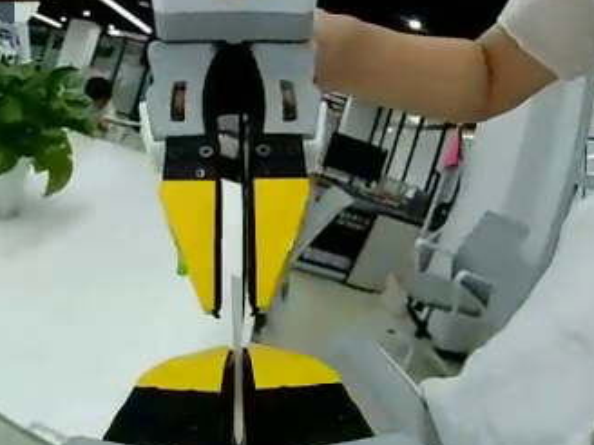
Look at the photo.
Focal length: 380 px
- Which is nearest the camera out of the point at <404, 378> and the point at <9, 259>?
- the point at <404, 378>
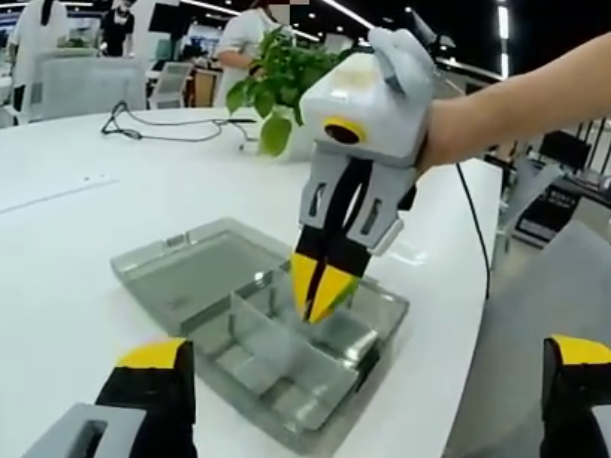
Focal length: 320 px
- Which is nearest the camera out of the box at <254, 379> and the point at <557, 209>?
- the box at <254, 379>
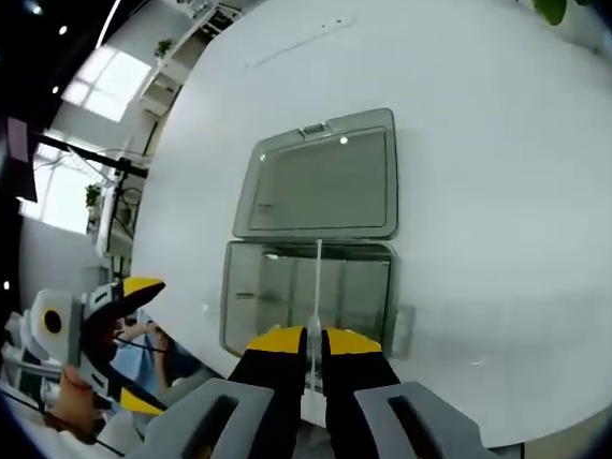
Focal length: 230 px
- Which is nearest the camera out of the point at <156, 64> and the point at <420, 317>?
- the point at <420, 317>
